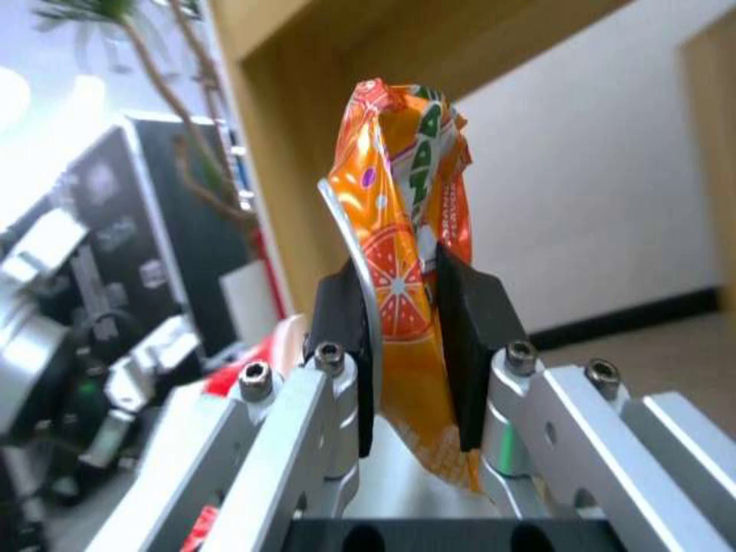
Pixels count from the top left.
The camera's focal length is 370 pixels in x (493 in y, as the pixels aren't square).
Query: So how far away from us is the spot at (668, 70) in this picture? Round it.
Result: It's 90 cm away.
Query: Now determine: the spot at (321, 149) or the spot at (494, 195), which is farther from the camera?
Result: The spot at (494, 195) is more distant.
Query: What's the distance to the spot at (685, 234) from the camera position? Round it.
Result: Roughly 93 cm.
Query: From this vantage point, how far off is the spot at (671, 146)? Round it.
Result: Approximately 92 cm.
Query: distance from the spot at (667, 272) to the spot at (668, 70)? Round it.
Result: They're about 38 cm apart.
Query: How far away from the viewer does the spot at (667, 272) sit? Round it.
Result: The depth is 96 cm.
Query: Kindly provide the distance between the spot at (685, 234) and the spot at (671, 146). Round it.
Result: 17 cm
